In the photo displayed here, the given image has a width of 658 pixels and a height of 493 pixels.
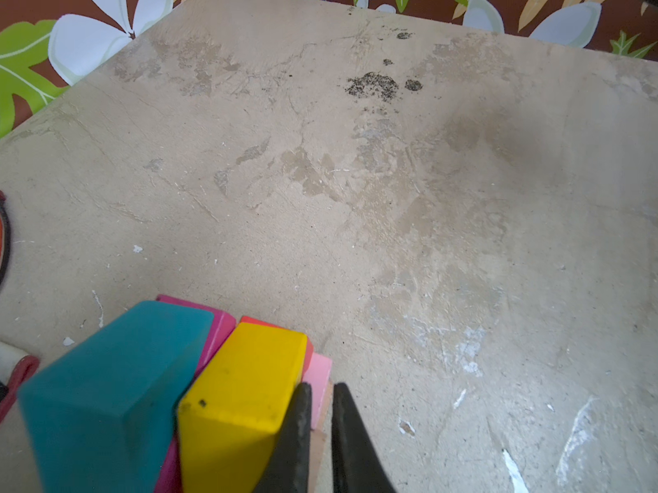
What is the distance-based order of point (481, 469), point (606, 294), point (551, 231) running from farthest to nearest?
point (551, 231) → point (606, 294) → point (481, 469)

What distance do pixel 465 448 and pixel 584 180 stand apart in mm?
227

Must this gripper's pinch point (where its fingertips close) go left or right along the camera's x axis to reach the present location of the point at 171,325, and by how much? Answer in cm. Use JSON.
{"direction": "left", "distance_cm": 4.7}

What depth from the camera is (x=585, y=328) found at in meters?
0.185

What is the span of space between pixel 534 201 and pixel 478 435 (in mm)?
173

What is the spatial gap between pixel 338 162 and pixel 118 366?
0.218 m

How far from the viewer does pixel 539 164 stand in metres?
0.249

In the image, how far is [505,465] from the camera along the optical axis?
6.02 inches

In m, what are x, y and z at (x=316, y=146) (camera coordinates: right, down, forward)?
(-0.013, -0.089, 0.263)

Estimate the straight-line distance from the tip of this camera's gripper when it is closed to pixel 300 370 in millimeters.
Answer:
12

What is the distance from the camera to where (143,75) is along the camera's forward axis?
32.6 centimetres

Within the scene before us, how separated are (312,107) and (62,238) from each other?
25.0 cm

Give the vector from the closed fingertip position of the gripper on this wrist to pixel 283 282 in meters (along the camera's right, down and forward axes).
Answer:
(-0.030, -0.025, 0.107)

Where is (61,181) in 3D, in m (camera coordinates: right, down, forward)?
(-0.251, -0.057, 0.250)

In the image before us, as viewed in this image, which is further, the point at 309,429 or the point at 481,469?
the point at 481,469

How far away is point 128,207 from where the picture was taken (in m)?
0.234

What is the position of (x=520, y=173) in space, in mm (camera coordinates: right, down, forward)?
(165, -60, 245)

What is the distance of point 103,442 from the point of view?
0.065 metres

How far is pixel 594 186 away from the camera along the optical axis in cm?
23.8

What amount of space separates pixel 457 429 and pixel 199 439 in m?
0.145

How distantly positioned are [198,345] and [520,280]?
0.210 meters

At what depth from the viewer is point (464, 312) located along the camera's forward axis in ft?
0.623

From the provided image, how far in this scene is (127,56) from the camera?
0.346m

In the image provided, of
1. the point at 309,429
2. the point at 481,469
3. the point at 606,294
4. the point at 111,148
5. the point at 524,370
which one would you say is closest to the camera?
the point at 309,429

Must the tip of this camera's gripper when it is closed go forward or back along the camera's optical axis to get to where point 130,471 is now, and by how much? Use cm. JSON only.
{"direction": "back", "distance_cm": 2.7}

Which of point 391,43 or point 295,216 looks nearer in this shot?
point 295,216

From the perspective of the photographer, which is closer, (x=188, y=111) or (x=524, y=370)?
(x=524, y=370)
